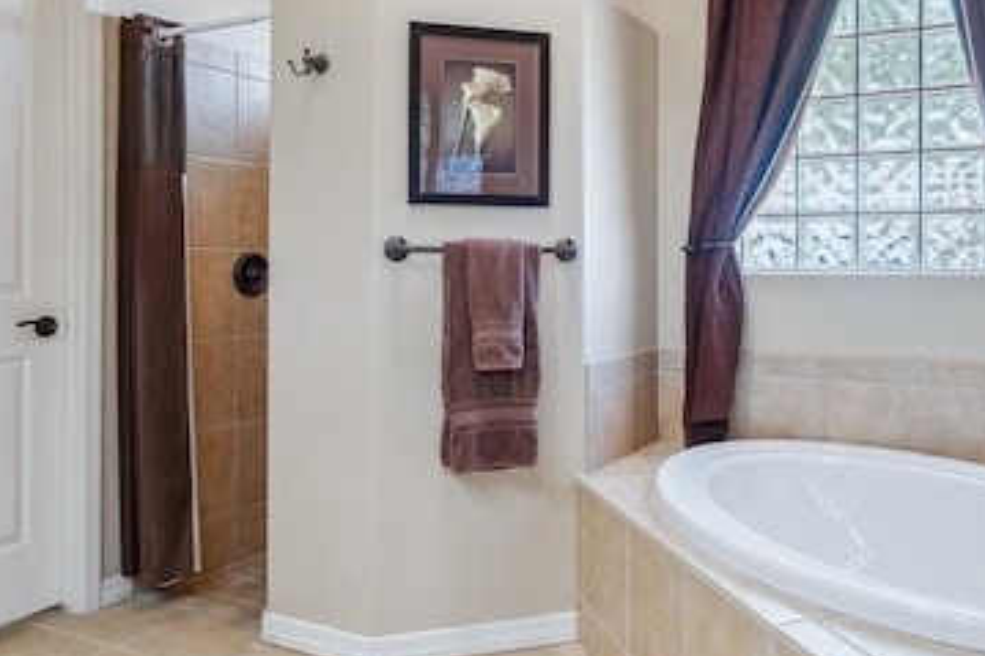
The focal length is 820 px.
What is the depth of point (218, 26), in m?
2.412
